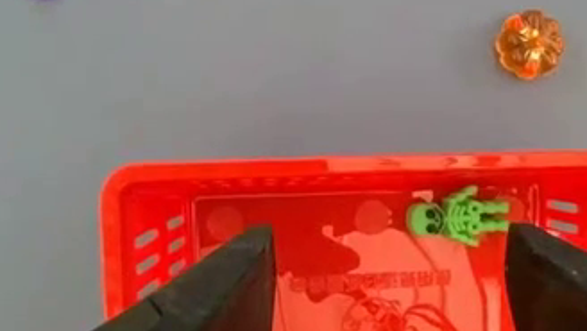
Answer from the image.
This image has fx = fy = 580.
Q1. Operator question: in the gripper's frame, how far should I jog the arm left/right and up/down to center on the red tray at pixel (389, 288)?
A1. Right 0.2 in, then down 2.4 in.

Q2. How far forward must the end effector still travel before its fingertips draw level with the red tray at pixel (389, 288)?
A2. ~3.1 in.

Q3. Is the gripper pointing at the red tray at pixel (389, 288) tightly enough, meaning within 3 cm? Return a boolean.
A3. False

